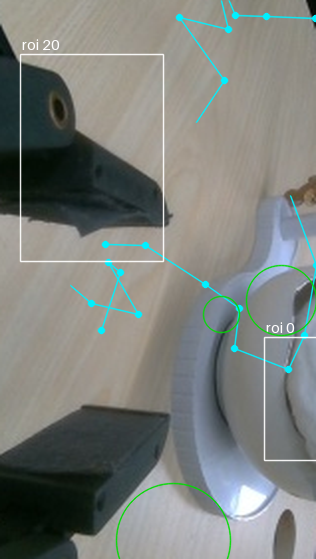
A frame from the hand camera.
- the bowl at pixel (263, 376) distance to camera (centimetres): 21.5
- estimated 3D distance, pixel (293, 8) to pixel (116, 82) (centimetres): 35.0
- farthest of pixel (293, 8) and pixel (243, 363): pixel (293, 8)
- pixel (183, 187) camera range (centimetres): 27.5
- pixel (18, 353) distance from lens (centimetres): 17.2
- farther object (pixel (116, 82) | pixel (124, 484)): pixel (116, 82)
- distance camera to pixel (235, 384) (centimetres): 23.2
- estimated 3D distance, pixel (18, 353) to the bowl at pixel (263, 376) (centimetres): 11.8
